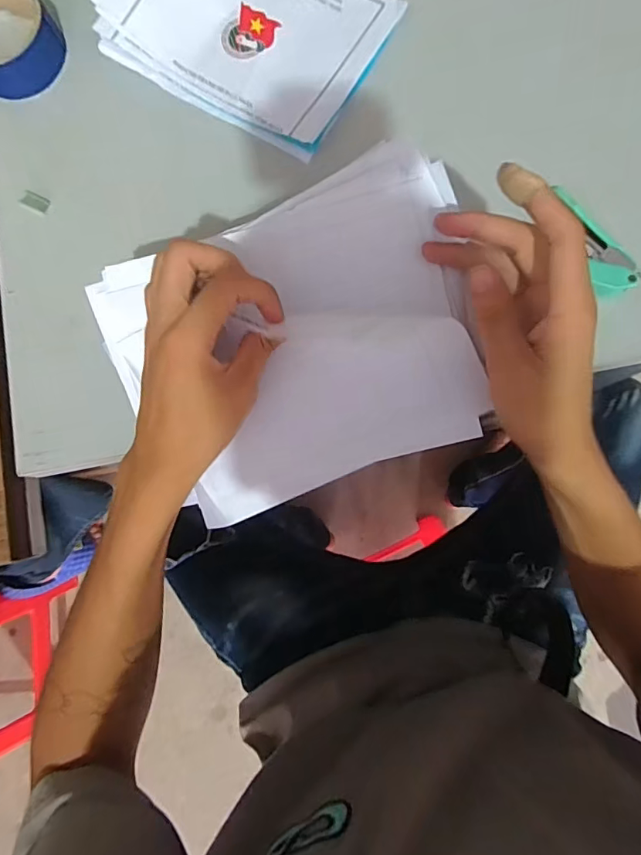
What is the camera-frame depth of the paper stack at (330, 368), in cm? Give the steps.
Opposite edges: (102, 340), (455, 197)
Actual size across the line of sight ~ 24.7 cm
Size in the image = sqrt((455 - 102)**2 + (340 - 197)**2) = 381 px
Focal length ~ 490 px
Distance from the camera = focal length * actual size / size in the image = 490 * 24.7 / 381 = 31.8 cm
